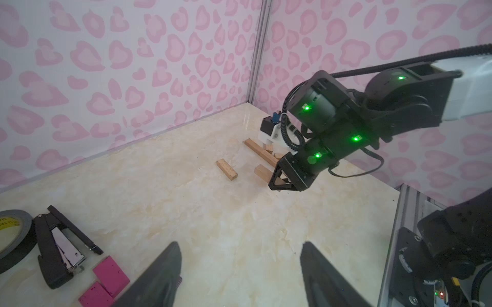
Where do I need to move, side to side and up and down, to be pointing at the purple block located at column 108, row 272 in centimeters? Just the number. Use signs: + is right and up.
=> (-23.1, -22.3)
Quick one: depth of the plain wood block located at column 223, row 164 in centimeters? Just the number.
=> 53.4
Would the gripper have to move left or right to meet the stapler?
=> left
What's the depth to the stapler in centimeters? Just the number.
=> 29.4
What left-right shift would put the TCP in line with the plain wood block located at column 223, row 164 in centimeters? Just the number. Count right as positive.
=> -5.4
Along the line the hand is pointing, how far ahead of the fingertips does the purple block located at column 108, row 272 lie in centimeters? Just the number.
=> 11.7
